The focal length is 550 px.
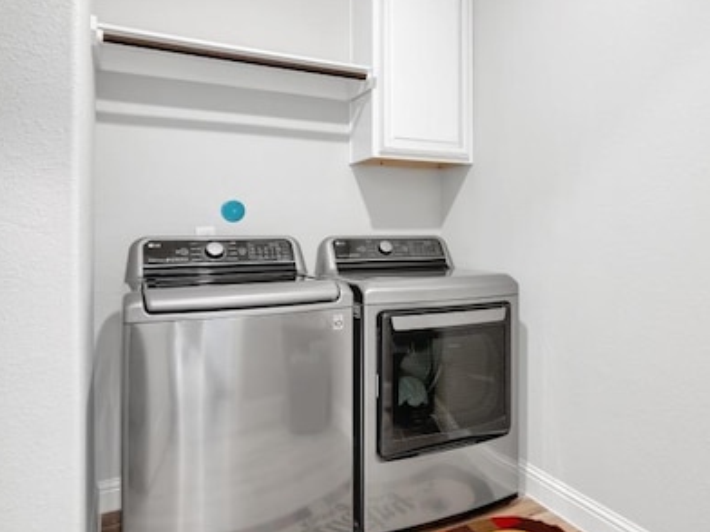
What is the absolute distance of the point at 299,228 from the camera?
255cm

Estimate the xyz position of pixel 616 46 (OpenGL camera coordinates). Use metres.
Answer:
(0.88, 0.74, -1.71)

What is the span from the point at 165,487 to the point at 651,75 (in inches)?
74.6

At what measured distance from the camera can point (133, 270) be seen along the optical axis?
2.07m

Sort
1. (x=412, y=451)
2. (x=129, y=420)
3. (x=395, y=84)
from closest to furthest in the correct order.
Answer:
(x=129, y=420)
(x=412, y=451)
(x=395, y=84)

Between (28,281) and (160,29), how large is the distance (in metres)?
1.50

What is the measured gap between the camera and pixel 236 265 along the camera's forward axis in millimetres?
2140

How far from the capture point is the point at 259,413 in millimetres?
1759

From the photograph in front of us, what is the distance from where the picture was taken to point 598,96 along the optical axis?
1.79 metres

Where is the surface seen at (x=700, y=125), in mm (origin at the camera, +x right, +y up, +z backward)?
(992, 404, -1440)

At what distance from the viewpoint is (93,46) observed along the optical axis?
183 centimetres

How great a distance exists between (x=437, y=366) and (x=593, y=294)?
0.62 meters

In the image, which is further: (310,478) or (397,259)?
(397,259)

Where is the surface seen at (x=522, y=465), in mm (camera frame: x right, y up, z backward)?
(710, -841, -2269)

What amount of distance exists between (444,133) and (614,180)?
0.88m

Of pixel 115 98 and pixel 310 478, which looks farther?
pixel 115 98

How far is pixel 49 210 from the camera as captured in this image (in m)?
1.20

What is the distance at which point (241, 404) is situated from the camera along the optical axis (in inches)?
68.2

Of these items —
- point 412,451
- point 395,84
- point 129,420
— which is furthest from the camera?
point 395,84

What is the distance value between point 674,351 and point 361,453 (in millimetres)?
1093

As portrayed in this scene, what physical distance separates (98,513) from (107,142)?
4.58 feet

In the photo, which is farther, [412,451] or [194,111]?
[194,111]

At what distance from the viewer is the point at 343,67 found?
2.25 metres
